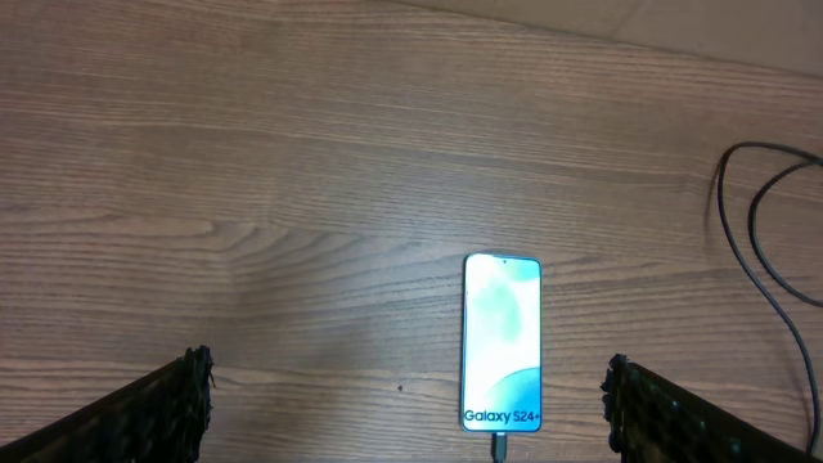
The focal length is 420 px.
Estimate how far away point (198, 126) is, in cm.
38.2
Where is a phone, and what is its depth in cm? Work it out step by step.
Pixel: (502, 400)
Endpoints: (502, 255), (502, 431)
Size in the image = 431 − 255 = 176 px
Physical size ≈ 15.7 cm
Depth = focal length × physical size / size in the image = 420 × 15.7 / 176 = 37.5 cm
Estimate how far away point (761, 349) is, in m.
0.435
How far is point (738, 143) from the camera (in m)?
0.481
